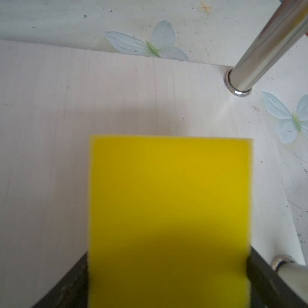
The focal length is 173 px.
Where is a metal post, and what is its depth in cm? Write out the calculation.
Pixel: (264, 48)
Edge pixels: (264, 26), (288, 50)
Span in the image = sqrt((288 - 264)^2 + (50 - 26)^2) = 34 px
True span ≈ 2.4 cm
Distance = focal length * true span / span in the image = 173 * 2.4 / 34 = 12.2 cm
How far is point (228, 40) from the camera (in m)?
0.296
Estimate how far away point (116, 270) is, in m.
0.071
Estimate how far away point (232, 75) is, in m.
0.165
